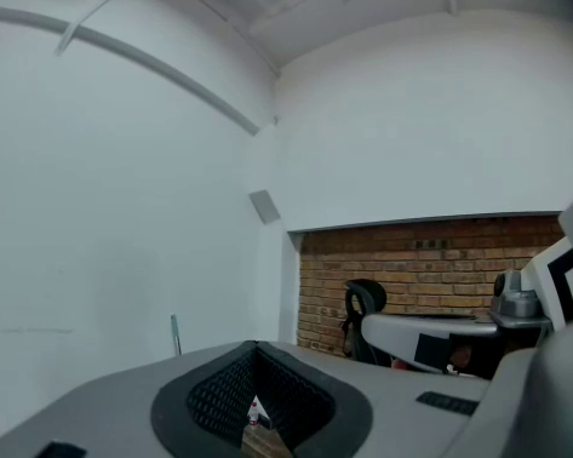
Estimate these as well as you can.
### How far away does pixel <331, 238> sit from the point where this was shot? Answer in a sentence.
From where the picture was taken, pixel <331, 238> is about 1.148 m away.

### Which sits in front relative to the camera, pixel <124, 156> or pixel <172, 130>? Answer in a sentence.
In this photo, of pixel <124, 156> and pixel <172, 130>, the one closer to the camera is pixel <124, 156>.

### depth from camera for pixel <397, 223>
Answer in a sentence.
Pixel <397, 223> appears at a camera distance of 0.961 m.

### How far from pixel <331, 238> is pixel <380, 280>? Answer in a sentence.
The actual distance between pixel <380, 280> and pixel <331, 238> is close to 0.380 m.

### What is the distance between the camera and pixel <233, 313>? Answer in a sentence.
From the viewpoint of this photo, pixel <233, 313> is 0.885 m away.

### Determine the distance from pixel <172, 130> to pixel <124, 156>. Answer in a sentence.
Pixel <124, 156> lies at a distance from pixel <172, 130> of about 0.276 m.

